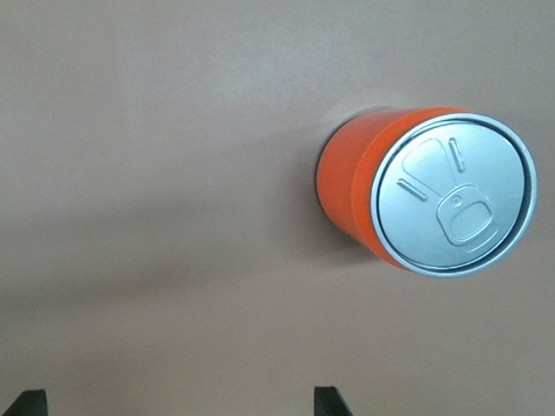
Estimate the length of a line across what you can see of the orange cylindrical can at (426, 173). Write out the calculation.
Real size ≈ 16.5 cm
Endpoints: (426, 108), (426, 274)
Apparent size = 274 − 108 = 166 px
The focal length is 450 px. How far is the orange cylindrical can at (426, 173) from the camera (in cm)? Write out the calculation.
Depth = focal length × real size ÷ apparent size = 450 × 16.5 ÷ 166 = 44.7 cm
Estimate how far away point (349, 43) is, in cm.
60.1
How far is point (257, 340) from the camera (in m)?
0.702
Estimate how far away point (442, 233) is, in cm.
44.5
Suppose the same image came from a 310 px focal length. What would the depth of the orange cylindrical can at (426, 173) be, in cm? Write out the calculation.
Depth = focal length × real size ÷ apparent size = 310 × 16.5 ÷ 166 = 30.8 cm
